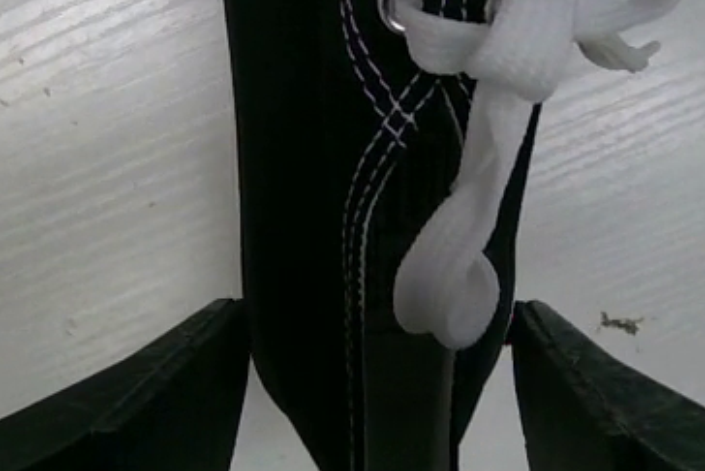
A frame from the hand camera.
Operator: If you convert top-origin pixel y to y-up coordinates using y' = height - y, which has the larger y', the black-white sneaker located at (405, 31) or the black shoe located at (349, 132)?
Robot: the black-white sneaker
Operator: If this photo were rotated 180 degrees, which would then sit nearer the top edge, the black shoe located at (349, 132) or the black-white sneaker located at (405, 31)?
Robot: the black shoe
